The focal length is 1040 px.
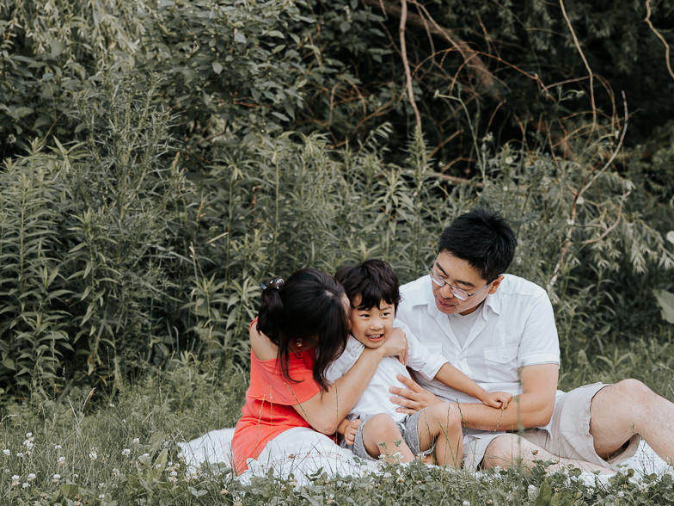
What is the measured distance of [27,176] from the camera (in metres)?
4.68

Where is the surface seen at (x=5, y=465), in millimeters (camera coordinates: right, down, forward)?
(-1058, 679, 3530)

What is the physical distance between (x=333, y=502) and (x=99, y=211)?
7.42ft

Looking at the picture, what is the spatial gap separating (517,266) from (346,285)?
2.24 metres

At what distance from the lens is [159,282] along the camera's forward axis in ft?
16.6

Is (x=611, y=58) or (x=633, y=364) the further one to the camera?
(x=611, y=58)

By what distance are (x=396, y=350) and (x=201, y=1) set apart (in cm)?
273

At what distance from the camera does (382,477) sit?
3.19 m

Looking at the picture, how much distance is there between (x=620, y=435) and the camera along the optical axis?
3566 mm

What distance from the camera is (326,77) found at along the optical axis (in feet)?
23.7

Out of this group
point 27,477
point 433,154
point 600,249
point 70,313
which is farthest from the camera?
point 433,154

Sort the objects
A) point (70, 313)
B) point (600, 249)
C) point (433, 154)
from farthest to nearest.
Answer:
1. point (433, 154)
2. point (600, 249)
3. point (70, 313)

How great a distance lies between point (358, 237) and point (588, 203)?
5.29 feet

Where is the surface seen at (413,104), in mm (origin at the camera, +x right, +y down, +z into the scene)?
(442, -864, 6024)

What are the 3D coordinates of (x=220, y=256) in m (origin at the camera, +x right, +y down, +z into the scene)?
(-0.58, 0.02, 5.32)

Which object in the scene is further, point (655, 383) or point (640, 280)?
point (640, 280)

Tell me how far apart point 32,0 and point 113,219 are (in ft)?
4.56

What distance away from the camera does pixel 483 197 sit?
5.83 metres

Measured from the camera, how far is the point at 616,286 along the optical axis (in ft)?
22.2

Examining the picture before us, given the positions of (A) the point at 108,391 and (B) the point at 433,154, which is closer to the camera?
(A) the point at 108,391

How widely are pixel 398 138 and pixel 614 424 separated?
14.3 feet

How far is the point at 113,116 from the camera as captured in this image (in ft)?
16.3

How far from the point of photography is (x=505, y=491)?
10.4 ft
